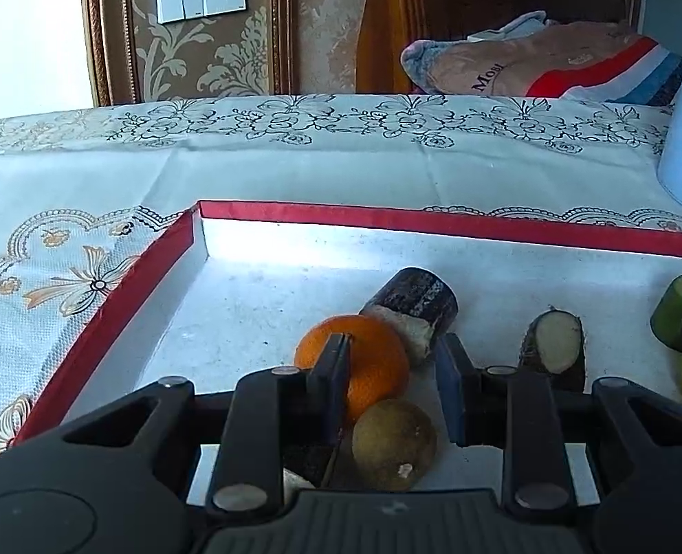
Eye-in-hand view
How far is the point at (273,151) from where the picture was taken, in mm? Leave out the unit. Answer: 402
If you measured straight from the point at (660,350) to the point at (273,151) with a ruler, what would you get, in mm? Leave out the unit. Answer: 312
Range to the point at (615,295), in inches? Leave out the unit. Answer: 9.7
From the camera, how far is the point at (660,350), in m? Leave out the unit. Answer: 0.213
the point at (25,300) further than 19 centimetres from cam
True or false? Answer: True
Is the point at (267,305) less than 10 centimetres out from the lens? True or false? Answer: False
